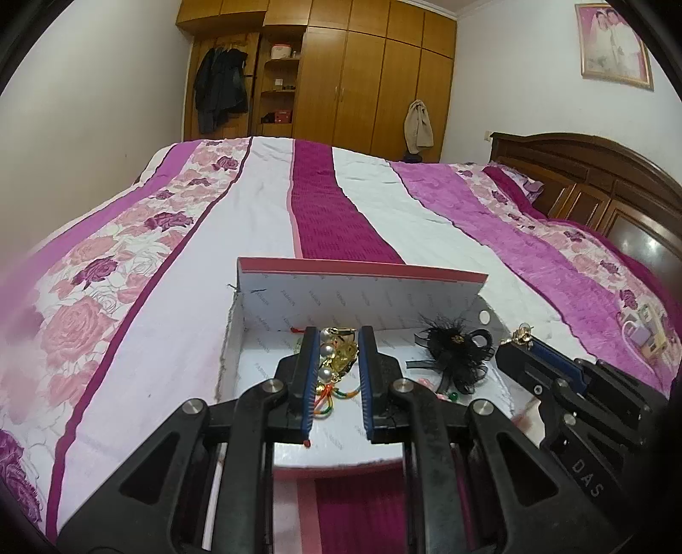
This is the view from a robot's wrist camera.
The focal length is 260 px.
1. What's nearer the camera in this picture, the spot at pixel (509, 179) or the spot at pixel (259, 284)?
spot at pixel (259, 284)
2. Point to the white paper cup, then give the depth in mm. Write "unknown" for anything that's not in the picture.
unknown
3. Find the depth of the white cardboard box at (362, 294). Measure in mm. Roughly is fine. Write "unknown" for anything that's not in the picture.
263
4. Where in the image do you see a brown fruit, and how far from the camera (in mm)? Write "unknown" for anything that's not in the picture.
unknown
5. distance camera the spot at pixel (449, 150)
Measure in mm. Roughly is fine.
2333
